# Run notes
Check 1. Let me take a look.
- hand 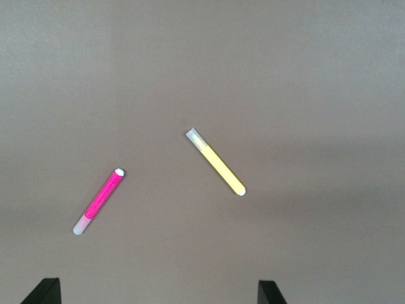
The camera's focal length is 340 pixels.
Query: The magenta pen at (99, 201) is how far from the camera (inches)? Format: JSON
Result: {"result_in": 20.7}
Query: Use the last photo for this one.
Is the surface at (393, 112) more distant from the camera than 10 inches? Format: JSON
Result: {"result": true}
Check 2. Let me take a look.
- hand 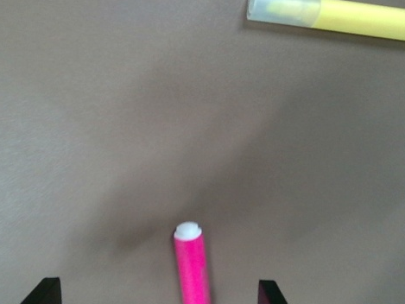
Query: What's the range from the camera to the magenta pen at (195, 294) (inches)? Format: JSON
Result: {"result_in": 7.5}
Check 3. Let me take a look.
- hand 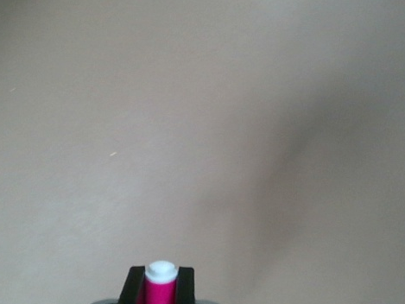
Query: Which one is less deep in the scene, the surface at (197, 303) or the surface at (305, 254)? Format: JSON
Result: {"result": "surface at (197, 303)"}
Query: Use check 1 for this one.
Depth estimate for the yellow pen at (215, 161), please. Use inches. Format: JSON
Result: {"result_in": 20.3}
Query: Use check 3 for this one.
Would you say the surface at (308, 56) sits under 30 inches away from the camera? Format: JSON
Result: {"result": true}
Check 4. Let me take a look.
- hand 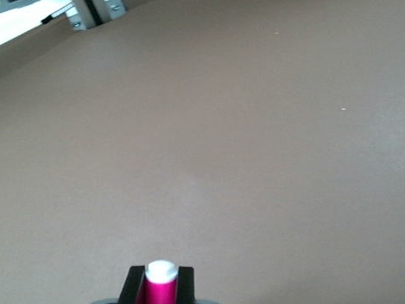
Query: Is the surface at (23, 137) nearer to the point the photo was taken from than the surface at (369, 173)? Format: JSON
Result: {"result": false}
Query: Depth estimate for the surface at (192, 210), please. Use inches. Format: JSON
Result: {"result_in": 14.2}
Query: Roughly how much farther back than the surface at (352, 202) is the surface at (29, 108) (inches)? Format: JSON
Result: {"result_in": 3.3}
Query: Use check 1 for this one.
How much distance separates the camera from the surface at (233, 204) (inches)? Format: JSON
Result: {"result_in": 21.4}
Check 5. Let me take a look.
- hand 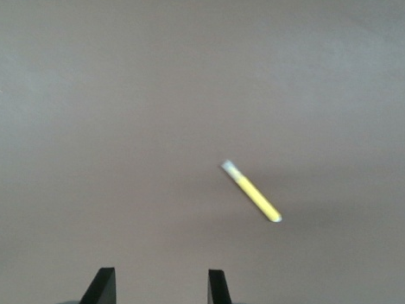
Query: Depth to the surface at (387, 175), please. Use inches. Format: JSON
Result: {"result_in": 23.0}
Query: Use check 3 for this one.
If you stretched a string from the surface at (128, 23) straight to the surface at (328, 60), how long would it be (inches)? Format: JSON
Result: {"result_in": 8.4}
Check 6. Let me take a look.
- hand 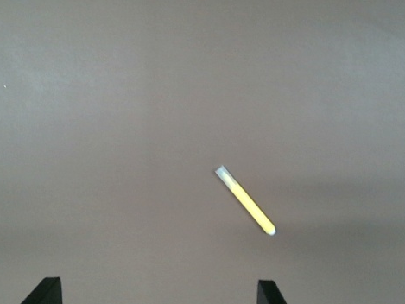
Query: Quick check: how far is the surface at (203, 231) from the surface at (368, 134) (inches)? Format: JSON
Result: {"result_in": 11.4}
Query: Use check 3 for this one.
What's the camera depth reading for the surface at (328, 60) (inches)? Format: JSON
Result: {"result_in": 14.1}
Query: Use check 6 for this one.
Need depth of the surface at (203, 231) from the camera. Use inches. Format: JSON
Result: {"result_in": 20.6}
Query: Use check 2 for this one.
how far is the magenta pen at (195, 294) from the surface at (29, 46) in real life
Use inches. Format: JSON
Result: {"result_in": 6.5}
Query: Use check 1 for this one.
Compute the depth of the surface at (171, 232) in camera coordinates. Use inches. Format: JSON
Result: {"result_in": 21.6}
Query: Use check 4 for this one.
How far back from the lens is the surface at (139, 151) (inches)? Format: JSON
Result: {"result_in": 15.5}
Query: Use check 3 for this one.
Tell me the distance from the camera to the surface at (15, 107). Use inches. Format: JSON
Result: {"result_in": 14.3}
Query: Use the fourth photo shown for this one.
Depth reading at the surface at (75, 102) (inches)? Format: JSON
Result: {"result_in": 16.9}
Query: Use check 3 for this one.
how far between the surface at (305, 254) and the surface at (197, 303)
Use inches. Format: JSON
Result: {"result_in": 10.7}
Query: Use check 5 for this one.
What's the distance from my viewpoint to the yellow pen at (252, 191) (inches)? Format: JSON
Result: {"result_in": 21.0}
